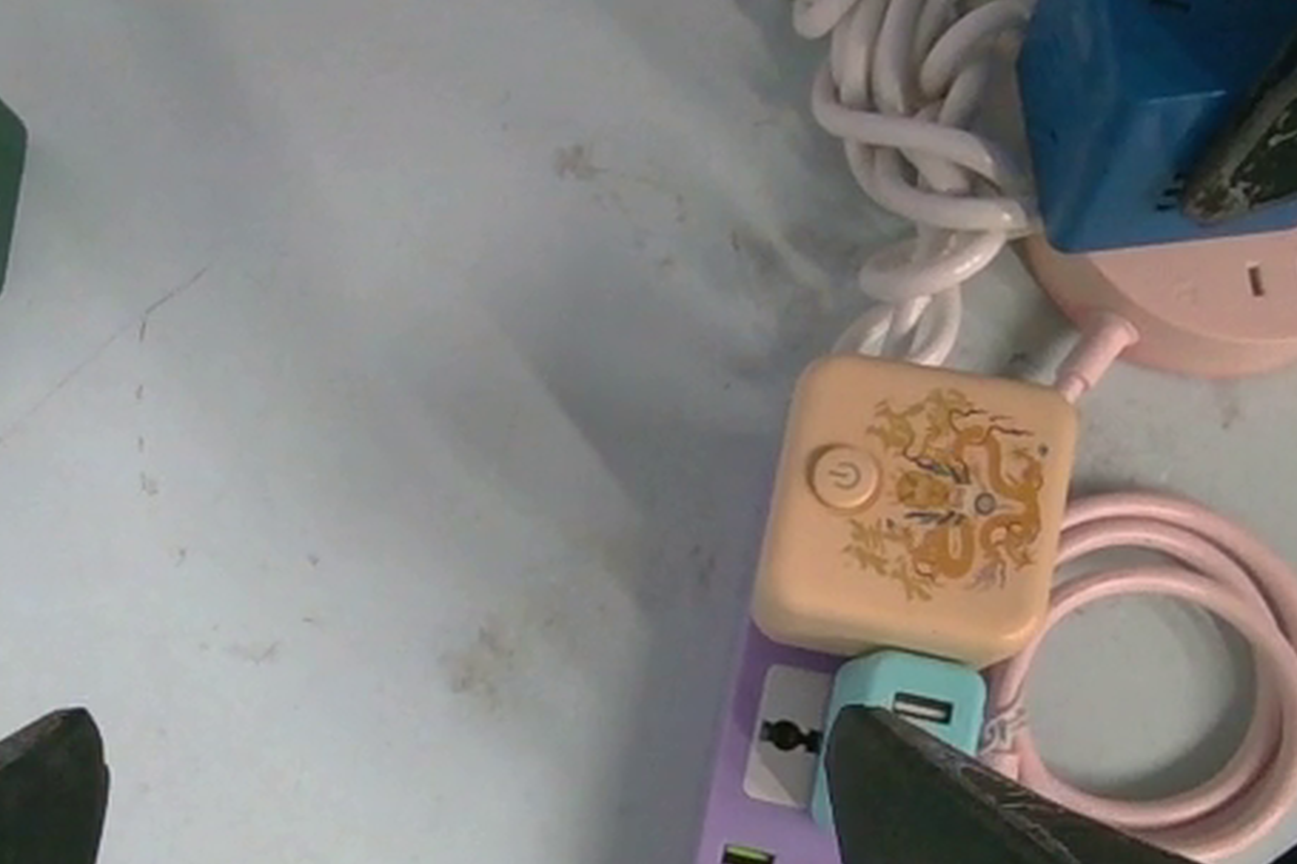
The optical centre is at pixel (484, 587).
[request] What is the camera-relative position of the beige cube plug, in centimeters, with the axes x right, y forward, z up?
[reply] (8.9, 24.8, 2.5)
